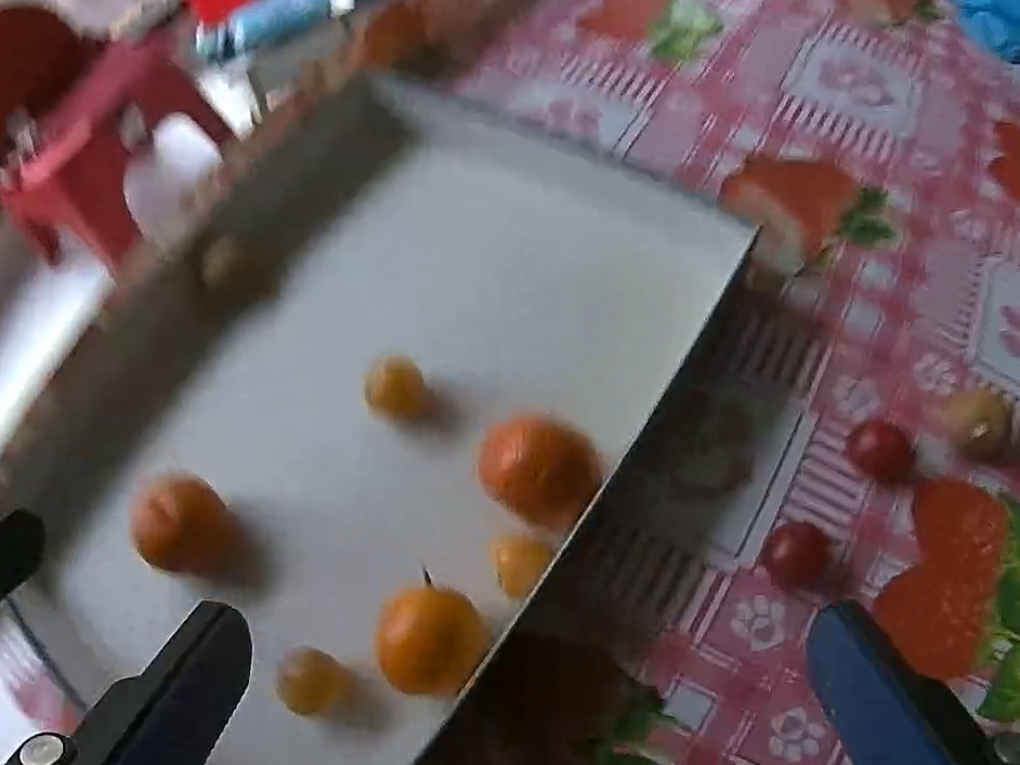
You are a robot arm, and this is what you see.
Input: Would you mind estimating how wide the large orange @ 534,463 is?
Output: 3.9 cm
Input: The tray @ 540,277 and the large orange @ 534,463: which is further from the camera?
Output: the tray
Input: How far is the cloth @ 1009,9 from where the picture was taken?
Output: 30.6 cm
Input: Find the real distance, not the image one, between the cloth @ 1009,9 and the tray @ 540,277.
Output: 40.5 cm
